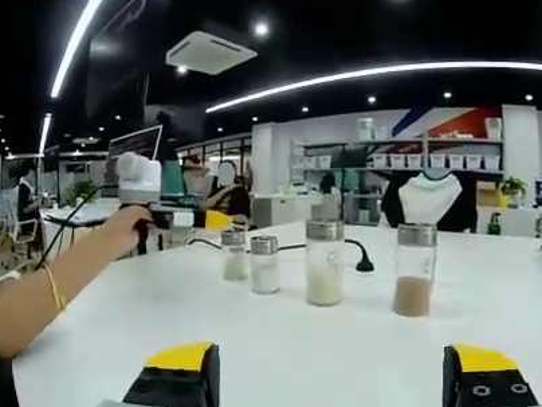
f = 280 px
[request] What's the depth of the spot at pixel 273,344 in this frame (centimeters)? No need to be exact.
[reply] 29
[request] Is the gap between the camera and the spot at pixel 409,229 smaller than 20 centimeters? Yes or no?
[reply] No
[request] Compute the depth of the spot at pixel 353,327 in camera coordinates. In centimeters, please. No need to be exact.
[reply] 32
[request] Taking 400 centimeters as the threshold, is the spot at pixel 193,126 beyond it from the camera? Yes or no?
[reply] No
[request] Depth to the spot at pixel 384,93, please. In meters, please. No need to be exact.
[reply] 4.89
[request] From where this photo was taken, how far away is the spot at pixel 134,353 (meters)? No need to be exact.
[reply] 0.26
